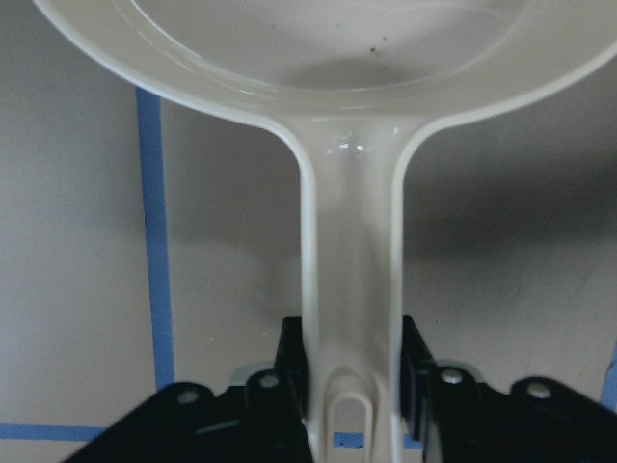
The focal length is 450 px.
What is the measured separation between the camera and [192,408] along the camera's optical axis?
98 mm

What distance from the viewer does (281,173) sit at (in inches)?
8.15

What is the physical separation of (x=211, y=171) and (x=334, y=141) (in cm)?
8.1

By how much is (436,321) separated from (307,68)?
13.9 cm

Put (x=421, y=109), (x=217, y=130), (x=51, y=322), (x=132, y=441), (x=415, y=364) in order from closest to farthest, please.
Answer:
(x=132, y=441) < (x=415, y=364) < (x=421, y=109) < (x=217, y=130) < (x=51, y=322)

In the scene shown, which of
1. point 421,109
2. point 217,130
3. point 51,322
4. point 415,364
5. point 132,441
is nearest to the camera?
point 132,441

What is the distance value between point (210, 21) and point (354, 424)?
17.4 cm

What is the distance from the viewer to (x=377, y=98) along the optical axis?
0.182 m

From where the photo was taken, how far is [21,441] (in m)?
0.244

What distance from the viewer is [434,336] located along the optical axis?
23.4 centimetres

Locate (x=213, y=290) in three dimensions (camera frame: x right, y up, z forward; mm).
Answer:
(-51, -30, 223)

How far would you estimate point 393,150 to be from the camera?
142mm

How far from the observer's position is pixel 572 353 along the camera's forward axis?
0.786ft

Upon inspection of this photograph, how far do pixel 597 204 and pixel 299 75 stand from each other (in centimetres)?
15.4

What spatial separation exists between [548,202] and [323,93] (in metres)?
0.120

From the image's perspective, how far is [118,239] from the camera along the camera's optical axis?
0.214 meters

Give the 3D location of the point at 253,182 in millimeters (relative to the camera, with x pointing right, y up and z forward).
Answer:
(-29, 22, 208)

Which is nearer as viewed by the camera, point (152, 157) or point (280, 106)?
point (280, 106)

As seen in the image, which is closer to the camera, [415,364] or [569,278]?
[415,364]

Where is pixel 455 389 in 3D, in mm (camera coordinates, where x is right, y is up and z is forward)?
(33, -37, 105)

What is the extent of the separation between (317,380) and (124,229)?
12.3 cm

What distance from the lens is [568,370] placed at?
0.243 meters

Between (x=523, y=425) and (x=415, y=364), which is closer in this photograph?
(x=523, y=425)
